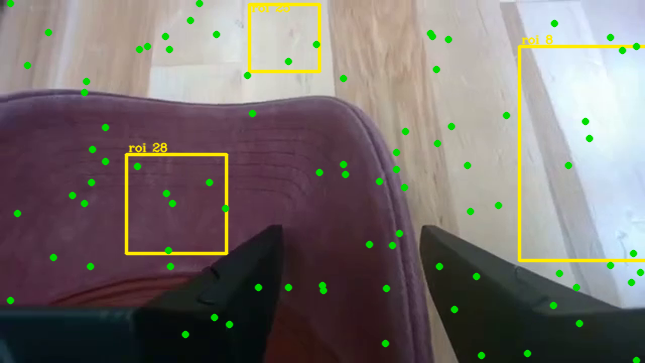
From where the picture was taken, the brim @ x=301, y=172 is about 12.3 cm away.
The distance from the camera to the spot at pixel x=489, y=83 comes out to 15.7 cm.
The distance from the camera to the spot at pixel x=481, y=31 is 16.6 cm.
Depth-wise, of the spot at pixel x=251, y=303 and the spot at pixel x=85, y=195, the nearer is the spot at pixel x=251, y=303.
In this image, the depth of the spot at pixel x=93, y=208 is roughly 12.0 cm.
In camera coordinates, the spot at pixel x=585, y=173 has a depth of 14.5 cm.
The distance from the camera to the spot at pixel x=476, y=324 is 7.5 cm.
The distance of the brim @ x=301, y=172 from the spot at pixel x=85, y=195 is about 8.1 cm.
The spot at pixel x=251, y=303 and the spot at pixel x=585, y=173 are 15.5 cm apart.
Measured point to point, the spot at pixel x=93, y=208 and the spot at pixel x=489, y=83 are 18.0 cm apart.
